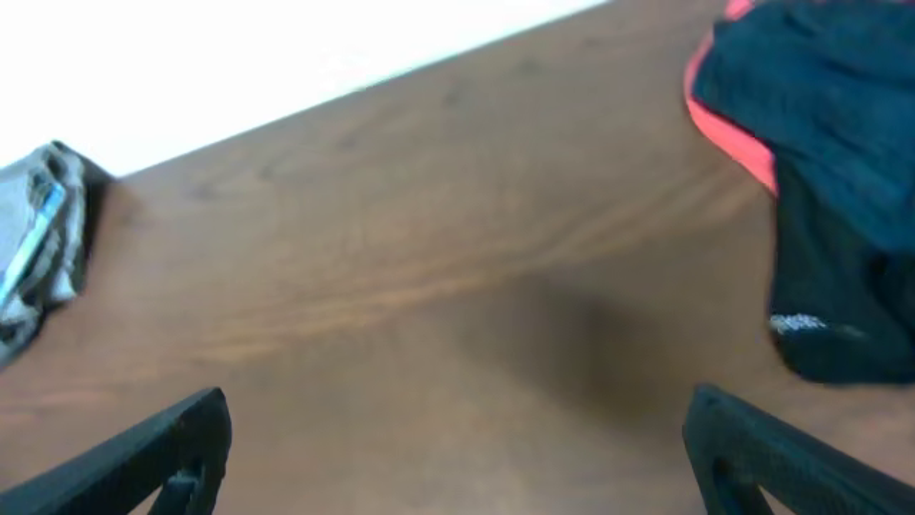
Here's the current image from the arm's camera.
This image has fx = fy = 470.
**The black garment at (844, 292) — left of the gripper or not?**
No

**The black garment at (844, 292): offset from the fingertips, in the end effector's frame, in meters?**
The fingertips will meet the black garment at (844, 292) after a gripper-frame move of 0.243 meters right, 0.069 meters down and 0.181 meters forward.

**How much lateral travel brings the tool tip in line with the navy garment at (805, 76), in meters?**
0.241 meters right to line up with the navy garment at (805, 76).

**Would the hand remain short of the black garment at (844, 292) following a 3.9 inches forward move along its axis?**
Yes

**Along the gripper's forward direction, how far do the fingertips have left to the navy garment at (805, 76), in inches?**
Around 10.6 inches to go.

